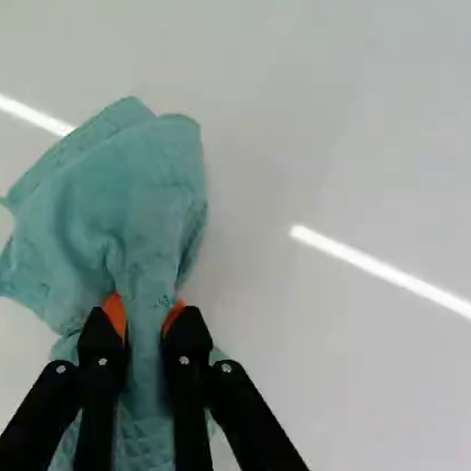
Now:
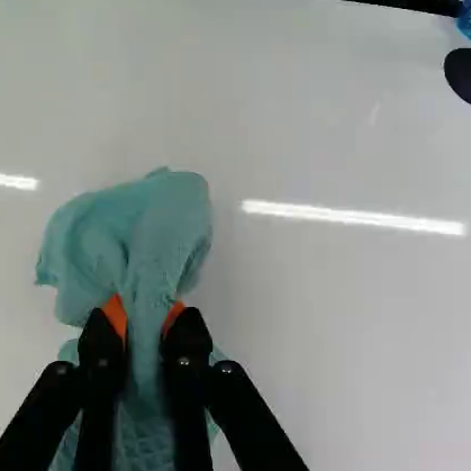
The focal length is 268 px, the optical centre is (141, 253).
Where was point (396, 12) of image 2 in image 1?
out of view
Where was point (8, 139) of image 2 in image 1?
[277, 137]
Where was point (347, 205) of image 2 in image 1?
out of view
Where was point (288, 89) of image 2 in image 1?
out of view
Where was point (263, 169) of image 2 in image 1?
out of view
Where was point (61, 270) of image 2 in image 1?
moved
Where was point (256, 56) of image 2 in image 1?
out of view
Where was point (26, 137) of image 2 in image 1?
[301, 141]
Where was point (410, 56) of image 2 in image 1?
out of view
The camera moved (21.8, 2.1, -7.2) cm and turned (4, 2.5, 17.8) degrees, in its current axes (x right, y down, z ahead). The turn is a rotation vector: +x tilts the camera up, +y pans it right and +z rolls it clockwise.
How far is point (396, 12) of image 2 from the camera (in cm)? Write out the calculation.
Same point in image 1: out of view, so can't triangulate
Depth by eye ≈ 33.0 cm
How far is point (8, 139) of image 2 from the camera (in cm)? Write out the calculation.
Same point in image 1: (277, 137)
Lens distortion: small
Corrected for the turn = (277, 137) rotated by (-4, -2.5, -17.8) degrees = (222, 128)
Parallax in x = 222 − 8 = 214 px
Pixels from centre = 222 − 141 = 81 px
Depth = (focal length × move right − pixels from centre × move ahead) ÷ parallax = (268 × 21.8 − 81 × (-7.2)) ÷ 214 = (5842.4 − (-583.2)) ÷ 214 = 6425.6 ÷ 214 = 30.0 cm
